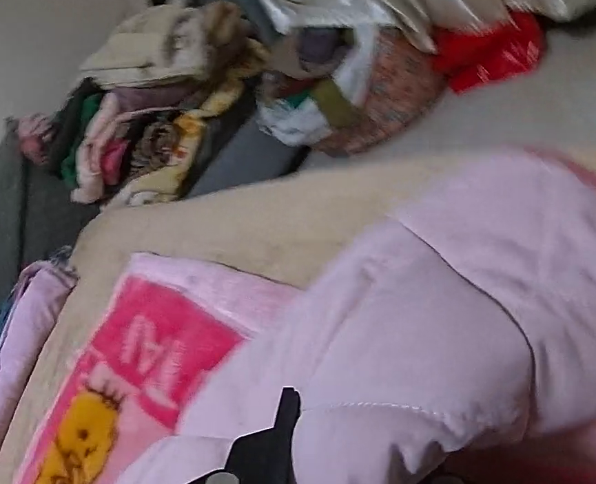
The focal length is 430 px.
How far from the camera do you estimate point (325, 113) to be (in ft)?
3.908

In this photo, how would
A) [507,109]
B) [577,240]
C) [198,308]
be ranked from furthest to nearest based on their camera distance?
[507,109]
[198,308]
[577,240]

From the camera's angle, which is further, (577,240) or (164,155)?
(164,155)

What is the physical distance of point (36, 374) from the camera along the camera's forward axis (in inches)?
33.54

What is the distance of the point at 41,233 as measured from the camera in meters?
1.627

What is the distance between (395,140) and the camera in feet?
3.994

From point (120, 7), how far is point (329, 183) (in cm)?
226.1

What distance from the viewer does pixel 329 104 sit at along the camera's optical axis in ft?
3.843

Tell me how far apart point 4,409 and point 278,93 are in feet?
4.109

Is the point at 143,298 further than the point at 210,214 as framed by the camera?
No

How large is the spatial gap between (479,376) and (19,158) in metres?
2.035

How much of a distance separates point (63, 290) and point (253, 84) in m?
0.965

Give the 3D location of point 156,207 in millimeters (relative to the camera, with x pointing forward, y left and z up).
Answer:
(828, 288, 75)

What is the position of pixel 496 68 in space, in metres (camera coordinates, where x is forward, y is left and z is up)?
(1.077, -0.565, 0.531)

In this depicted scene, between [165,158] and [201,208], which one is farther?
[165,158]

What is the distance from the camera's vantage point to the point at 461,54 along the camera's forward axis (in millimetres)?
1092

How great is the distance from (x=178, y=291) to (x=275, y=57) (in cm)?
120.3

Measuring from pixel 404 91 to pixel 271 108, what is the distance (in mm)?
441

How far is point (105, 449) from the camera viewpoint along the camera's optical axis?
0.315 m

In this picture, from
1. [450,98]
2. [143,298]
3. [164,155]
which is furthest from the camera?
[164,155]

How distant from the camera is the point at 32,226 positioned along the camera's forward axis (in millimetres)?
1608

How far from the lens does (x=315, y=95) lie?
1.185 metres

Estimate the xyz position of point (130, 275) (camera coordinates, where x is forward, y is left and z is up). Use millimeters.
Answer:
(561, 235, -42)
